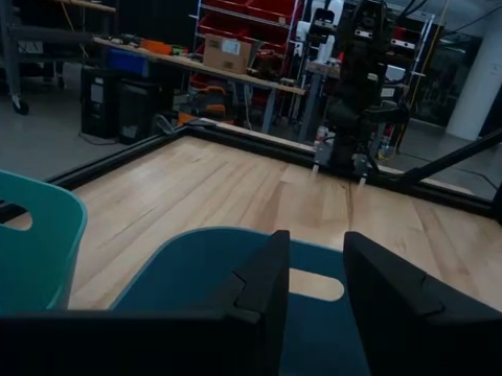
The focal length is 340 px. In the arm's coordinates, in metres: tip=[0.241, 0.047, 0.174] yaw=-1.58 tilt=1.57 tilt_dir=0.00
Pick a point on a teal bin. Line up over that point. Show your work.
Teal bin: pixel (13, 262)
Spot straight below the gripper: below the picture
Gap right in the picture ≈ -0.196 m
Gap up in the picture ≈ 0.119 m
Picture right, in the arm's axes = (cos(yaw), sin(yaw)) = (cos(-1.58), sin(-1.58)) = (-0.009, -1.000)
Picture up, in the arm's axes = (-sin(yaw), cos(yaw)) = (1.000, -0.009)
Move = gap right × picture right + gap up × picture up = -0.196 × (-0.009, -1.000) + 0.119 × (1.000, -0.009) = (0.121, 0.195) m
New position = tip + move = (0.241, 0.047) + (0.121, 0.195) = (0.362, 0.242) m
Length of the move = √(0.121² + 0.195²) = 0.229 m
Already lined up (within 0.02 m)? 0.229 ≥ 0.02, so no
